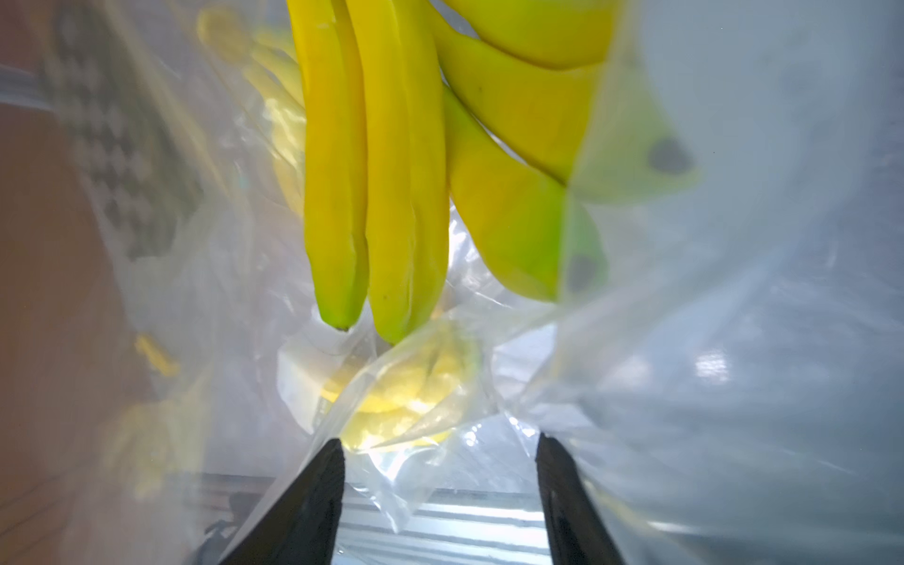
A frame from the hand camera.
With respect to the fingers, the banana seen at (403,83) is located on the left.
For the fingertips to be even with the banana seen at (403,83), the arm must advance 7.5 cm.
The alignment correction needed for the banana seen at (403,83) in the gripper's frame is 1.6 cm left and 9.5 cm up.
